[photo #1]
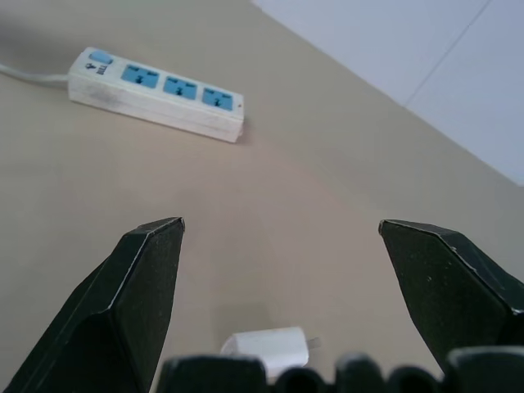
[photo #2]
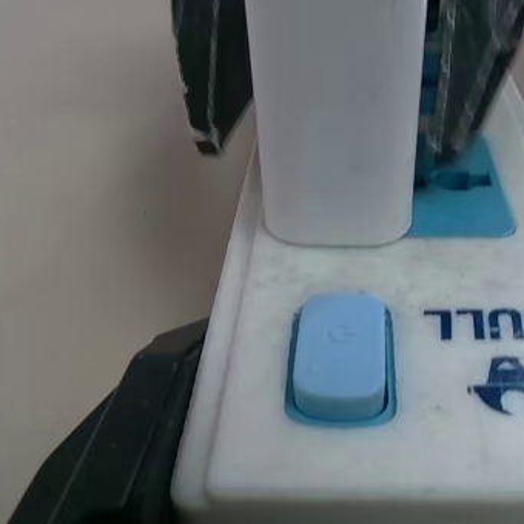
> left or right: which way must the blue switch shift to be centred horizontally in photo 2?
left
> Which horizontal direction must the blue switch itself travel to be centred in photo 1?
right
